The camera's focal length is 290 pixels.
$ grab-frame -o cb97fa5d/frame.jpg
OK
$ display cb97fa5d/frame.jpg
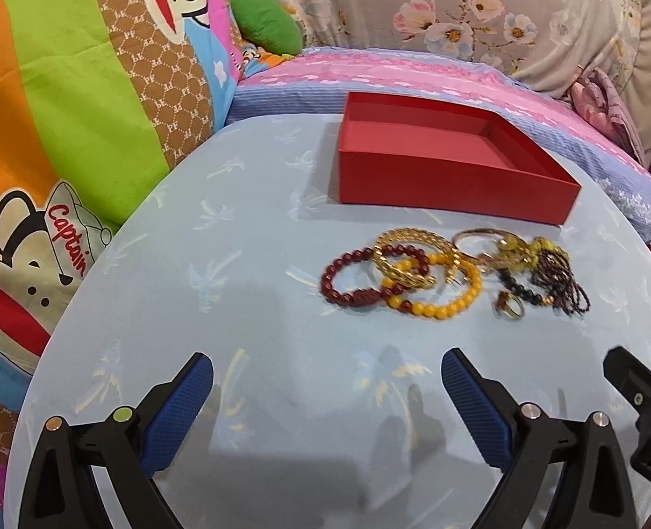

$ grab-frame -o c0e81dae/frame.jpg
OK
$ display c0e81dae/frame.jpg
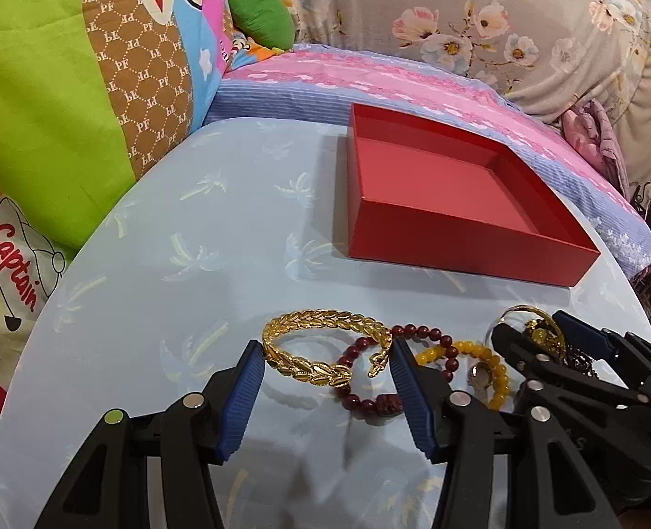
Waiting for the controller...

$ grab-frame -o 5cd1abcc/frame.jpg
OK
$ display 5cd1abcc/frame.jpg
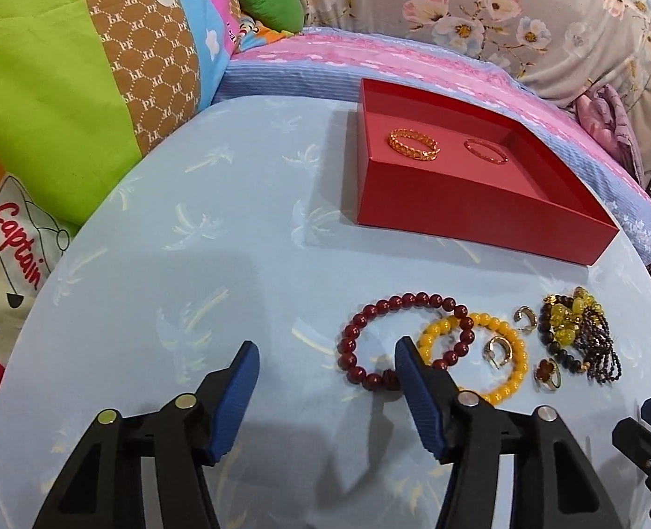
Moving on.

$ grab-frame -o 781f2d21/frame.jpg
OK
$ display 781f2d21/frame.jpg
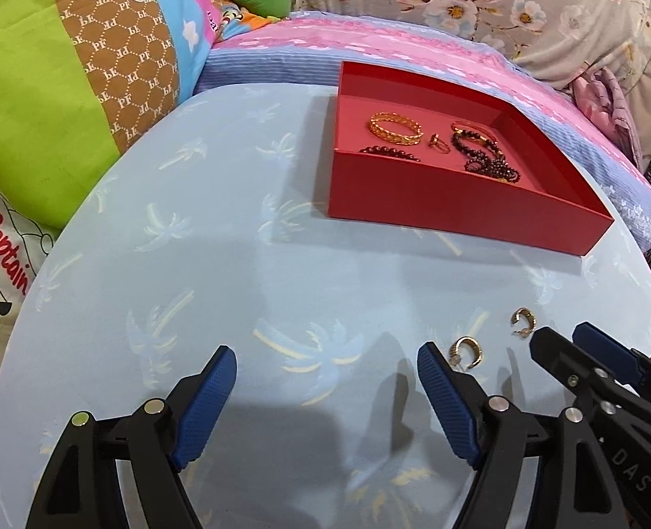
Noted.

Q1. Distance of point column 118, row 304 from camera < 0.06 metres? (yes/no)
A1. no

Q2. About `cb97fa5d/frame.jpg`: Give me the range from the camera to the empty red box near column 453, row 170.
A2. Estimated at 0.204 metres.

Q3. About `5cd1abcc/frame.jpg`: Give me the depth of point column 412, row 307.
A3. It's roughly 0.151 metres from the lens.

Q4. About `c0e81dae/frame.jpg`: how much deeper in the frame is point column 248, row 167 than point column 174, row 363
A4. 0.143 metres farther.

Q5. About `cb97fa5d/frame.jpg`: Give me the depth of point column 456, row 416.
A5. Maybe 0.119 metres.

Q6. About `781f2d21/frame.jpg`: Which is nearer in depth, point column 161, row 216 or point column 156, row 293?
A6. Point column 156, row 293 is nearer.

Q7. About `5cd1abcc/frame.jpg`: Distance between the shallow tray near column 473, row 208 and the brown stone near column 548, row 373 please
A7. I get 0.112 metres.

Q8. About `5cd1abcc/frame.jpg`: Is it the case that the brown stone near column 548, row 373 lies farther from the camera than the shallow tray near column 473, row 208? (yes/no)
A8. no

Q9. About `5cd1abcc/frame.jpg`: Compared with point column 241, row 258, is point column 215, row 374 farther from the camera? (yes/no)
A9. no

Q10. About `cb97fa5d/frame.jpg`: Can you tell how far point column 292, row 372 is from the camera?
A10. The depth is 0.141 metres.

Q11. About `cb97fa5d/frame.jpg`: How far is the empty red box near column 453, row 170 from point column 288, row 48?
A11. approx 0.900 metres

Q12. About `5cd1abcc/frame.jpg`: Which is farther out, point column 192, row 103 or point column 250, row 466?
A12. Point column 192, row 103 is the farther one.

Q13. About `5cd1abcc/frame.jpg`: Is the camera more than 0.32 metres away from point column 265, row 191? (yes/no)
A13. no

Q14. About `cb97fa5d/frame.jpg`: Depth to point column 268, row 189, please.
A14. The depth is 0.263 metres.

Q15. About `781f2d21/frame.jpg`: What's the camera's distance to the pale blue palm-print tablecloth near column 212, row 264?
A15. Close to 0.153 metres.

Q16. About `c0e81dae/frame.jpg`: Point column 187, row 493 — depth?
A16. It's roughly 0.040 metres from the lens.

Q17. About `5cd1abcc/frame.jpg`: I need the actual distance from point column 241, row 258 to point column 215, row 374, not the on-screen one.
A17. It's about 0.085 metres.

